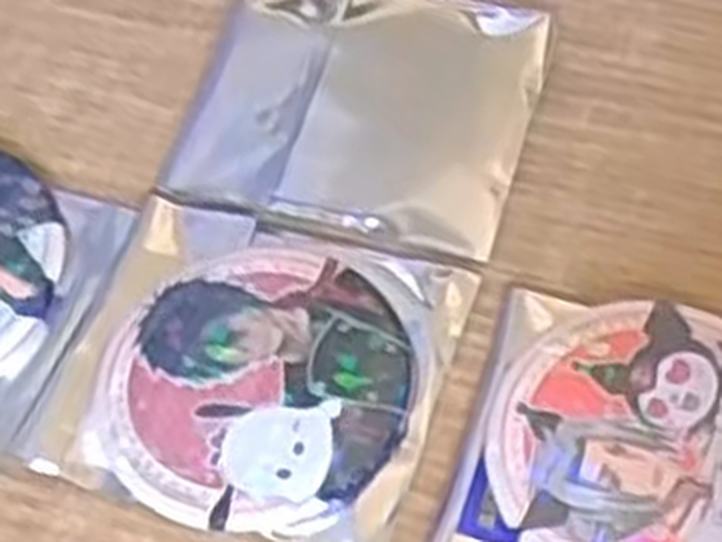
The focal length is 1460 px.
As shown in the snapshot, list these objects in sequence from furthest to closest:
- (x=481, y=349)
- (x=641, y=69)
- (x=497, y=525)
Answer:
(x=641, y=69) → (x=481, y=349) → (x=497, y=525)

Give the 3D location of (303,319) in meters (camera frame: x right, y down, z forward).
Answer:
(-0.012, 0.010, 0.305)

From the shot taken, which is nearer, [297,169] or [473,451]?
[473,451]

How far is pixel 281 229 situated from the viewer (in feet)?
1.06

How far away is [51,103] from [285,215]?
0.07 m

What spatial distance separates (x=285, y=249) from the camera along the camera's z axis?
31.8cm

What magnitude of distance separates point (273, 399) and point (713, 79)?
128 mm

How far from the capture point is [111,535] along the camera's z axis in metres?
0.29

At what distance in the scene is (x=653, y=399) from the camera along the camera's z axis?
0.28 metres

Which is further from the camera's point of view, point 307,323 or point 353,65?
point 353,65

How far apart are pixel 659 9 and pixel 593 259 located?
0.243 ft

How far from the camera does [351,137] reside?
0.33 metres

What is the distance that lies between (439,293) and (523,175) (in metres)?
0.04

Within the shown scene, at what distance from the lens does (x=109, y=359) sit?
30.8cm

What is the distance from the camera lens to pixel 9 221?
331mm

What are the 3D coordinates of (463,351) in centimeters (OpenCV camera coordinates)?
(2.1, 1.7, 30.4)

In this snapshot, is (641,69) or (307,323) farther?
(641,69)

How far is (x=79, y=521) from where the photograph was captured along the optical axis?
0.969ft

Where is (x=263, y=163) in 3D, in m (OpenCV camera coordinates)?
(-0.022, -0.024, 0.331)

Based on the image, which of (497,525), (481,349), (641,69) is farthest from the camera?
(641,69)

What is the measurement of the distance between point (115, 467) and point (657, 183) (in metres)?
0.13

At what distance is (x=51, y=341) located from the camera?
0.32m
